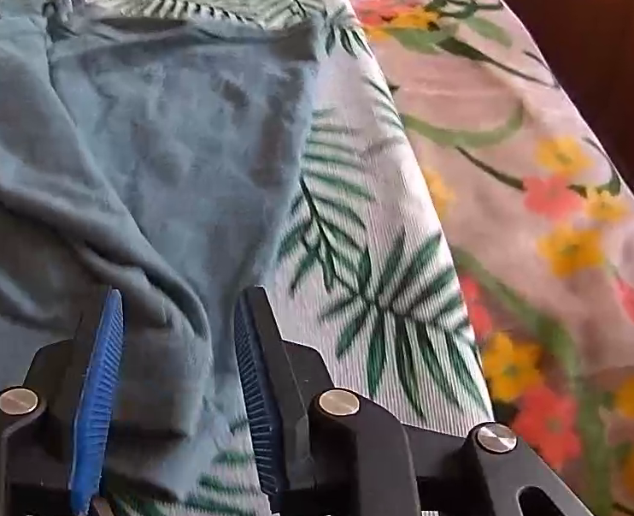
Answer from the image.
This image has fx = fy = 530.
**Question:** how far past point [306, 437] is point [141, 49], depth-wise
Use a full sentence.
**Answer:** Along the depth axis, point [141, 49] lies beyond point [306, 437] by 19.9 centimeters.

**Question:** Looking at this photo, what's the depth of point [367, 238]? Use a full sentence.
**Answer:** The picture puts point [367, 238] at a depth of 20.4 centimeters.

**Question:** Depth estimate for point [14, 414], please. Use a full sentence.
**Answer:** The scene depth at point [14, 414] is 6.9 centimeters.

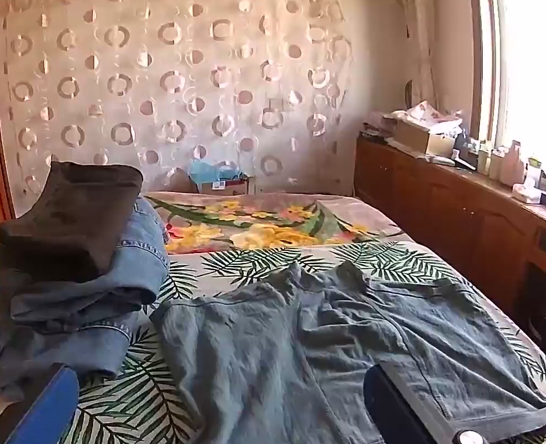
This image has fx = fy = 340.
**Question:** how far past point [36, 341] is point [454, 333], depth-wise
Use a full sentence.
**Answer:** Along the depth axis, point [454, 333] lies beyond point [36, 341] by 10.9 centimeters.

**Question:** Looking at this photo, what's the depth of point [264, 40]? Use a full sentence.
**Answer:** The picture puts point [264, 40] at a depth of 193.5 centimeters.

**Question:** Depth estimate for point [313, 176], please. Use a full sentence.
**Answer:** The scene depth at point [313, 176] is 231.2 centimeters.

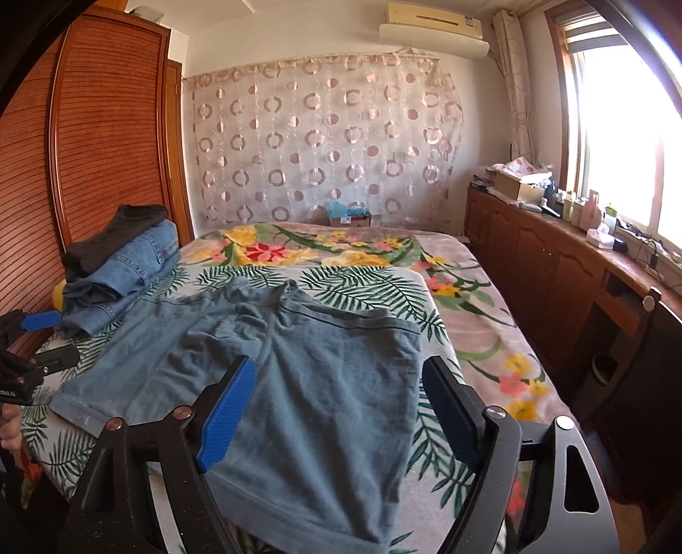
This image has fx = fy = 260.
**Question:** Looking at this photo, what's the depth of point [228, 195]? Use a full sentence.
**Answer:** The picture puts point [228, 195] at a depth of 191.2 centimeters.

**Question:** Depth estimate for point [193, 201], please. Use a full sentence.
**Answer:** The scene depth at point [193, 201] is 193.3 centimeters.

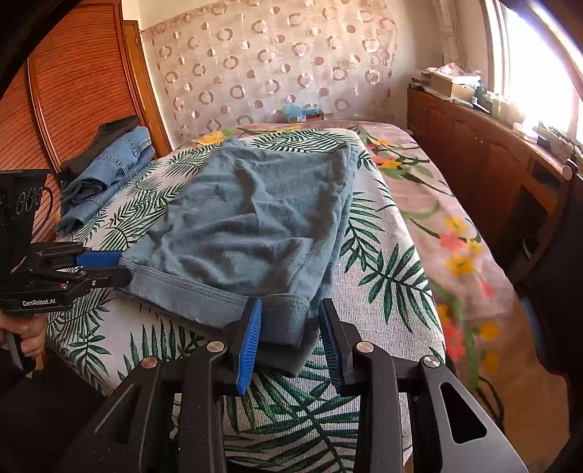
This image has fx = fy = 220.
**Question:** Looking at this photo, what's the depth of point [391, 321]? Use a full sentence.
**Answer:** The picture puts point [391, 321] at a depth of 12.8 centimeters.

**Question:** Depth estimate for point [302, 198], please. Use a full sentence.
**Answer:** The scene depth at point [302, 198] is 22.4 centimeters.

